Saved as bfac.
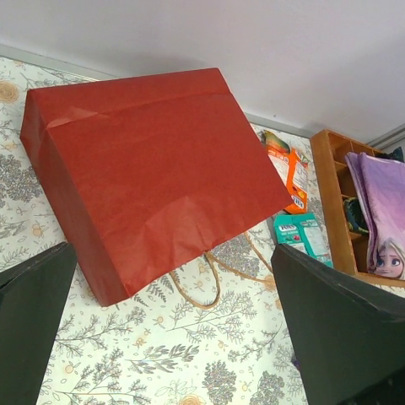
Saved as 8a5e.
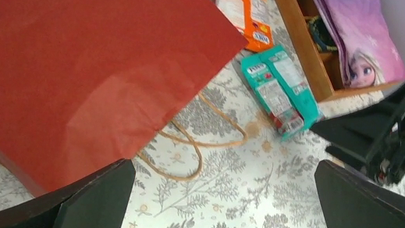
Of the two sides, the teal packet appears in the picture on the right.
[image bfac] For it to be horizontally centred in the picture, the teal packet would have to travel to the left.
